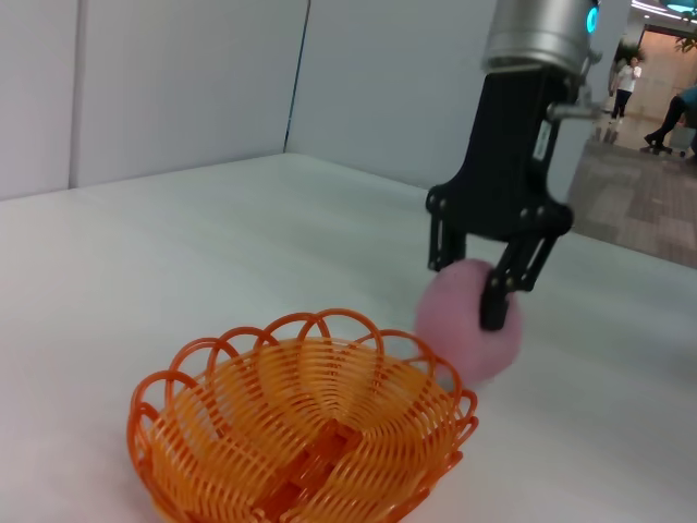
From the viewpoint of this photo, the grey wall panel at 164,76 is 64.1 cm away.
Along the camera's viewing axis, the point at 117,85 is 59.1 cm out.
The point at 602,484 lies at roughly 34.2 cm from the camera.
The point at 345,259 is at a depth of 57.6 cm.
